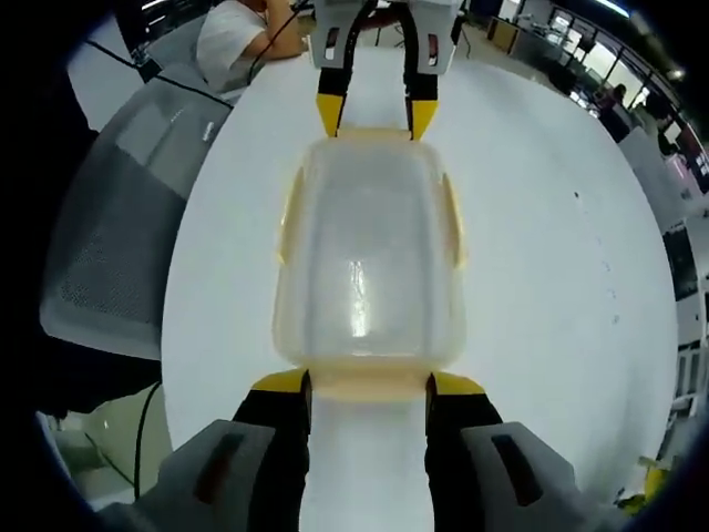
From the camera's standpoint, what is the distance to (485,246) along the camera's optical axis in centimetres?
21.8

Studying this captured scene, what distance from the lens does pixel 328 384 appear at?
0.108 meters

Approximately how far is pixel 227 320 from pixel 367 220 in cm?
16.2

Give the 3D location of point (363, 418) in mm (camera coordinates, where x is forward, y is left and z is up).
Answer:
(170, 0, -125)

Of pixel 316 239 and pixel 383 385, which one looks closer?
pixel 383 385

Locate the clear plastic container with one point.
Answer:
[368, 255]

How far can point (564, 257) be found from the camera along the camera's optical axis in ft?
0.707

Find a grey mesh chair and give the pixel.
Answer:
(122, 222)

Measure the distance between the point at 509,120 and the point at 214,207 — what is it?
488 millimetres

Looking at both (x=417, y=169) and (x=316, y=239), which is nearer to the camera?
(x=316, y=239)

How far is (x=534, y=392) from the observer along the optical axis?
169mm

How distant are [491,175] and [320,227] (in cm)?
22.3

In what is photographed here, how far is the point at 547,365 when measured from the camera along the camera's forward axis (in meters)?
0.177

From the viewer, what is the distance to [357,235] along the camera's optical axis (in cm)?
18.7

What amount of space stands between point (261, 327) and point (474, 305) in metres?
0.196

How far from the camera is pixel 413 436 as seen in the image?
16.4 cm

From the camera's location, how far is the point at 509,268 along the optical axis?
211mm

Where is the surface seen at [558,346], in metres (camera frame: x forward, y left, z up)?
(0.183, -0.216, -0.084)

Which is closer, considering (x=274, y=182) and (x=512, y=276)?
(x=512, y=276)
